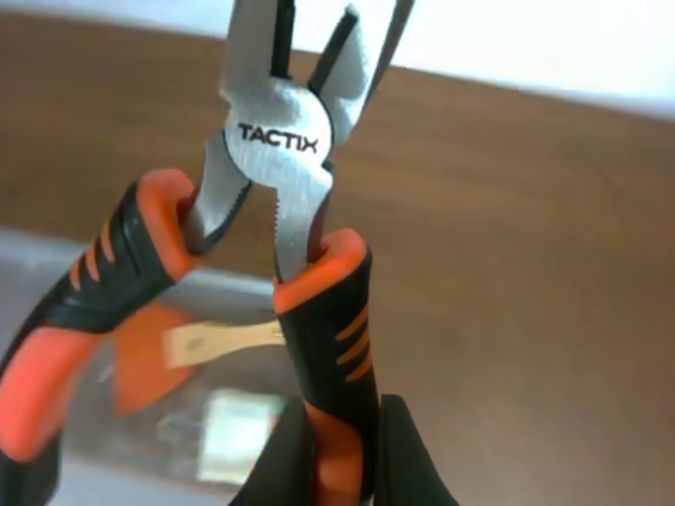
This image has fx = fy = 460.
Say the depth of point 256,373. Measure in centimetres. 40.6 cm
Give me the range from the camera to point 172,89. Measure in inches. 18.9 in
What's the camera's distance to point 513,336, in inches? 16.0 in
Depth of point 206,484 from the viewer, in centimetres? 38.6 cm
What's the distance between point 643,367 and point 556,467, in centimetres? 11.7 cm
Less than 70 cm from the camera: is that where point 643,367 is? yes
